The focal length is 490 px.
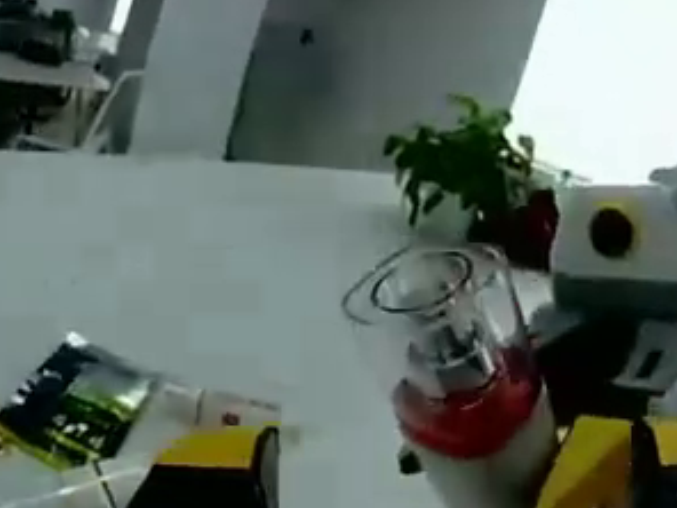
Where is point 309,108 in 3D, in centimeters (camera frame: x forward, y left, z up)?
(343.1, 23.3, 104.2)

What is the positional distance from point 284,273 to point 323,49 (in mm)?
2950

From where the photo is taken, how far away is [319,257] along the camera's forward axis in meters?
0.86

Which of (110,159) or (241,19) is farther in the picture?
(241,19)

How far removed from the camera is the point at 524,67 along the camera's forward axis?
2.40m

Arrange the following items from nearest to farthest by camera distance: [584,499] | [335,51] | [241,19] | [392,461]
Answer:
[584,499], [392,461], [241,19], [335,51]

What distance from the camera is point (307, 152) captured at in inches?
137.08

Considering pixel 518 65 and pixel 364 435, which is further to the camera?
pixel 518 65

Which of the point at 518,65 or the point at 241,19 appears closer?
the point at 518,65

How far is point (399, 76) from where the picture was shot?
2.93 metres

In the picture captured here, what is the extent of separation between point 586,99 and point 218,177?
1979 millimetres

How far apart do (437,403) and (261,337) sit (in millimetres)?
470

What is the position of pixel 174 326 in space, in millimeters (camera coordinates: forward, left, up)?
(545, 195, -86)

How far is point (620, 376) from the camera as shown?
0.536 ft

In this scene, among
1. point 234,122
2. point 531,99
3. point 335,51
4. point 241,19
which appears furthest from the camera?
point 234,122

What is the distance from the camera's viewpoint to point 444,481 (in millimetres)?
136

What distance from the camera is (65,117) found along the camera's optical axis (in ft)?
9.38

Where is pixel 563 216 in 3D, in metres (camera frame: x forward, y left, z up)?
(0.220, -0.110, 0.018)

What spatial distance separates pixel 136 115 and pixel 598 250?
9.661 ft

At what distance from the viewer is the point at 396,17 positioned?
290.1 cm

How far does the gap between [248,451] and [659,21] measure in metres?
2.68

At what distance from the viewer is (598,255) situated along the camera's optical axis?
206 millimetres

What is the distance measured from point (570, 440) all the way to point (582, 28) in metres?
2.68
